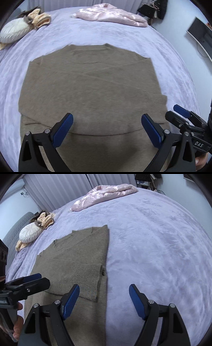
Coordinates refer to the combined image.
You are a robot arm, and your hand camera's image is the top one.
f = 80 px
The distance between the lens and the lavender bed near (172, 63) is 0.316 m.
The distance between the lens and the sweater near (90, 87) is 0.183 m.
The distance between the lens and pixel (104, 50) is 0.249 m.
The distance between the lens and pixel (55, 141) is 0.055 m.
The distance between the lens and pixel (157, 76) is 0.251 m.
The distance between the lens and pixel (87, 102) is 0.163 m.
